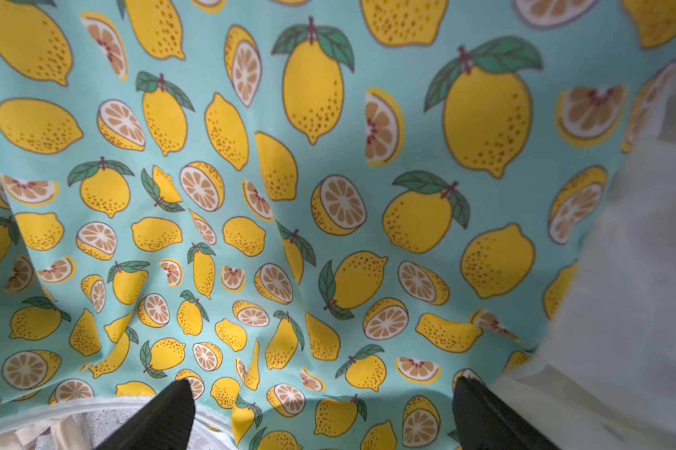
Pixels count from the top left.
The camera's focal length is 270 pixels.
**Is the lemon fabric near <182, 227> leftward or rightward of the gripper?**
The lemon fabric near <182, 227> lies to the gripper's left.

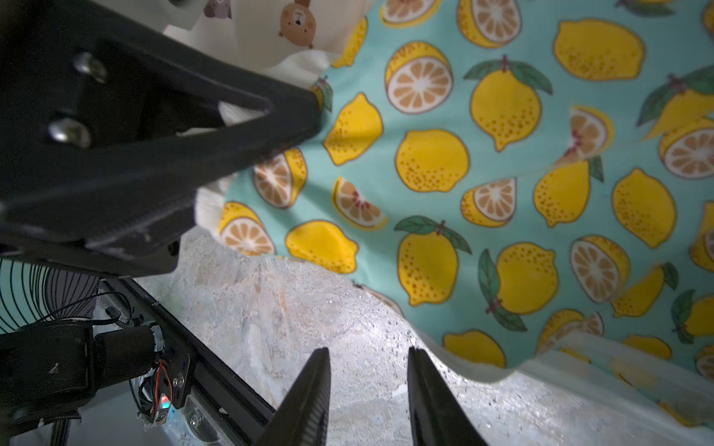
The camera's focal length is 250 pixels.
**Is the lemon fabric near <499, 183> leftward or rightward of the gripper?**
The lemon fabric near <499, 183> lies to the gripper's right.

